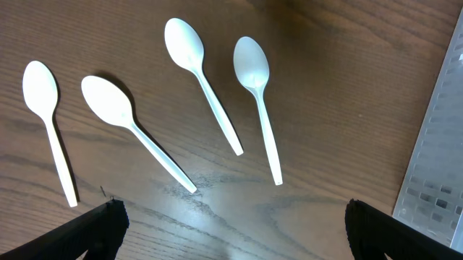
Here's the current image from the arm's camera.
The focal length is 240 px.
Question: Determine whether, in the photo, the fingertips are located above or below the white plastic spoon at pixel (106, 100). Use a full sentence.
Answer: The fingertips appear below the white plastic spoon at pixel (106, 100) in the photo.

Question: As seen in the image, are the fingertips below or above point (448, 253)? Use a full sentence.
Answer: In the image, the fingertips are above point (448, 253).

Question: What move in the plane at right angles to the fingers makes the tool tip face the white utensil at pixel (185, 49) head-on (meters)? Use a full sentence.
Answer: To line the gripper up with the white utensil at pixel (185, 49), it should move 0.052 meters to the left and 0.039 meters up.

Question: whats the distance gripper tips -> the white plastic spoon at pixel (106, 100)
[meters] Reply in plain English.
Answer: Distance from the fingertips to the white plastic spoon at pixel (106, 100): 0.222 meters.

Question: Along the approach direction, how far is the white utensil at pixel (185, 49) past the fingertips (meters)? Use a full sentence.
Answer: Measured along the approach axis, the fingertips are short of the white utensil at pixel (185, 49) by 0.198 meters.

